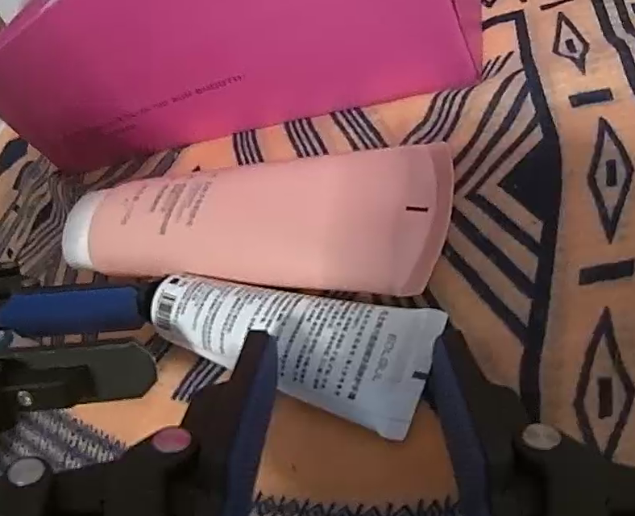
Locate the box with one point.
x=240, y=14
Find the distance between the surface at x=352, y=52 and the camera.
0.176 metres.
Where in the image do you see the pink tube, and how far from the camera (in metres)?
x=273, y=223, 0.160 metres
Which object has the greater depth, the white tube at x=306, y=351 or the surface at x=485, y=414?
The white tube at x=306, y=351.
